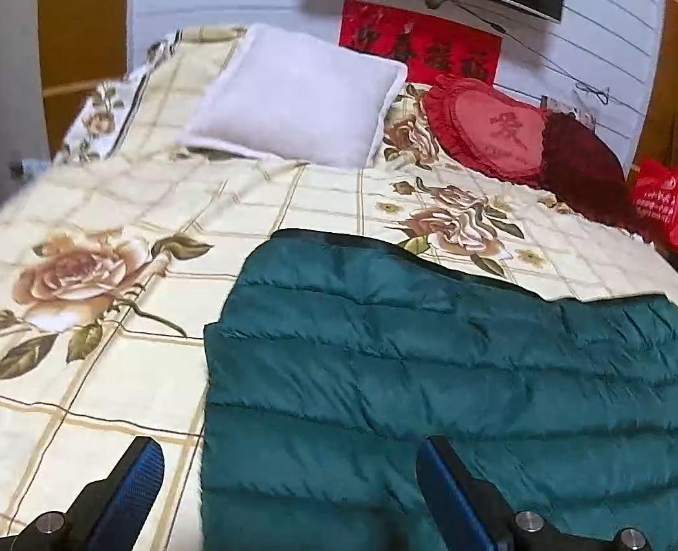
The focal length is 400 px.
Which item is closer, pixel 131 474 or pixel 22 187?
pixel 131 474

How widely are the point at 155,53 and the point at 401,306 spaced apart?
1.08 meters

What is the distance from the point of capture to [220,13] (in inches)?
37.68

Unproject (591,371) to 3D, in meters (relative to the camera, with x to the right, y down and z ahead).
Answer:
(0.168, 0.055, 0.218)

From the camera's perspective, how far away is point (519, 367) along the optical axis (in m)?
0.21

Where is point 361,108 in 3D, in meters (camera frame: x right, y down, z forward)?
(0.057, -0.366, 0.815)

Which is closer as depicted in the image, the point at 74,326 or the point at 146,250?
the point at 74,326

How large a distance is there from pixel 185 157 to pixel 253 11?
0.60 meters

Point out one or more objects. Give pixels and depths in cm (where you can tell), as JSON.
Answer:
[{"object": "white pillow", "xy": [297, 96], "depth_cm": 77.1}, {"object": "red bag", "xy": [670, 205]}, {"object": "red heart cushion", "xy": [492, 132], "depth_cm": 105.9}, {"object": "dark red cushion", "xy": [581, 165], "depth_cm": 109.5}, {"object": "dark green quilted puffer jacket", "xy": [452, 406], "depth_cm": 18.5}]

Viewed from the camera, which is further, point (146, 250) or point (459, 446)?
point (146, 250)

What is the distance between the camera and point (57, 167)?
576 millimetres

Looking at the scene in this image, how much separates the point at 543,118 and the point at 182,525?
1352 millimetres

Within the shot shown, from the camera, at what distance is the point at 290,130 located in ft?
2.50

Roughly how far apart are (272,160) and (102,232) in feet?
1.25

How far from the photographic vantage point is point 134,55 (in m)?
0.99

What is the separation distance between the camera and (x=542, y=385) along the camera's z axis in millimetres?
197

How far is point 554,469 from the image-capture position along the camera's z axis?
6.26 inches

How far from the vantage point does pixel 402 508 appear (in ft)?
0.47
